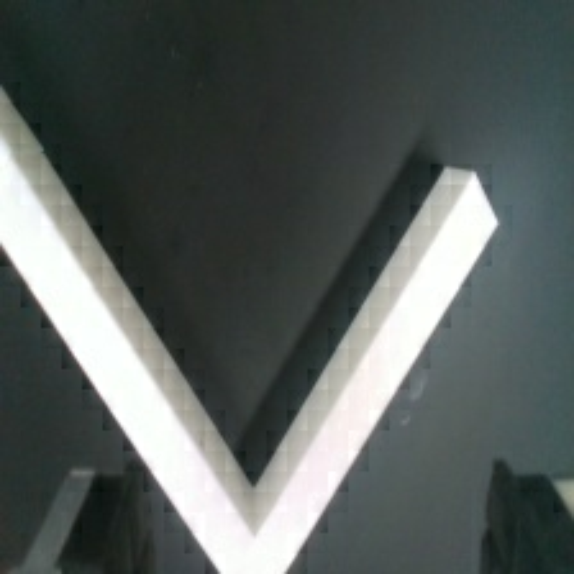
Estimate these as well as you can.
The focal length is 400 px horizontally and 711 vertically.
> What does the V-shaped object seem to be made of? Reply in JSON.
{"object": "V-shaped object", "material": "possibly plastic or painted wood"}
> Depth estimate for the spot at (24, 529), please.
About 22 cm
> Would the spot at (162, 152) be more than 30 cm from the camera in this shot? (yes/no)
No
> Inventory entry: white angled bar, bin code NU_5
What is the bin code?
NU_5
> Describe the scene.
A bright white, V-shaped object made of two straight bars lies on a dark, smooth surface. Its left arm runs out of view, while the right arm ends in a flat face. Dark gripper fingers show at the two lower corners.
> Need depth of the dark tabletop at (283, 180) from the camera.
About 22 cm
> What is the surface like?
Dark grey, smooth and plain
